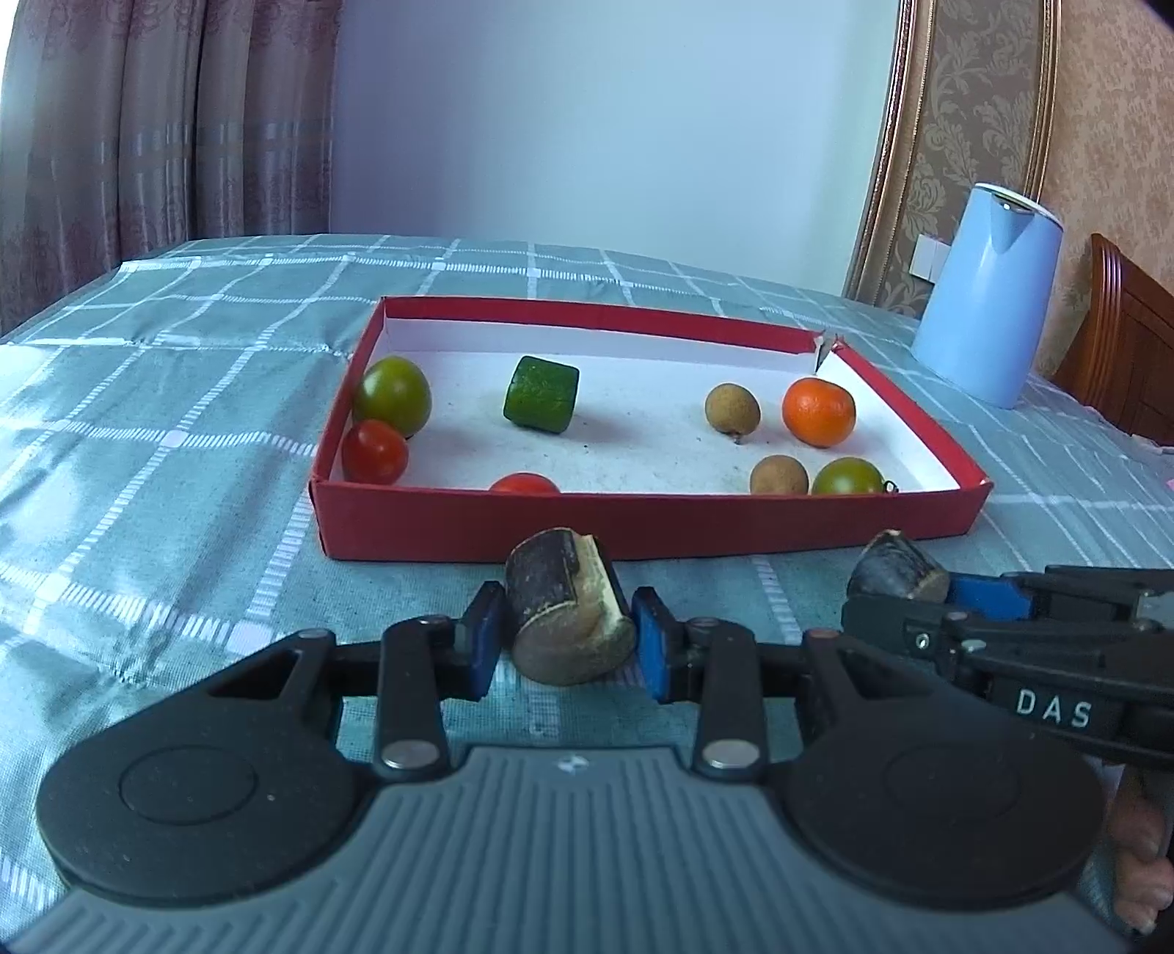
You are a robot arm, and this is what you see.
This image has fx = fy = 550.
A ruler laid along the dark sugarcane chunk would read about 4.3 cm.
The true width of the dark sugarcane chunk is 2.8 cm.
Relative to the camera, the dark sugarcane chunk sits at a depth of 13.0 cm.
Between the blue kettle at column 988, row 293 and the dark sugarcane chunk at column 567, row 616, the distance is 57.0 cm.
In this image, the depth of the blue kettle is roughly 42.8 cm.
